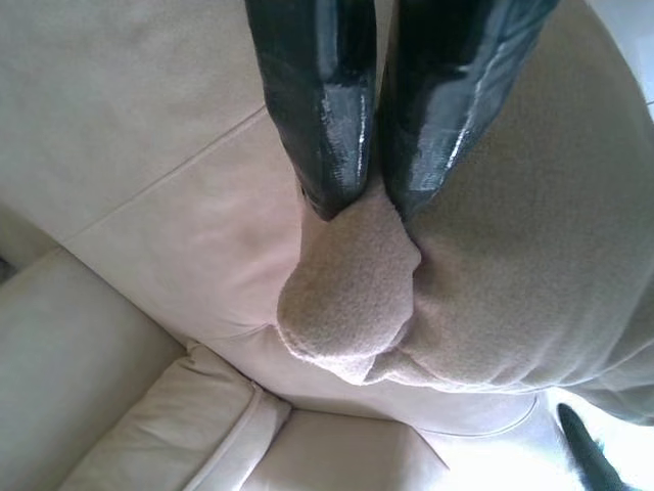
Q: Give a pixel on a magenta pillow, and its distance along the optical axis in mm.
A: not in frame
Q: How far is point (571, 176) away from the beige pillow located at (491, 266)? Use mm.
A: 34 millimetres
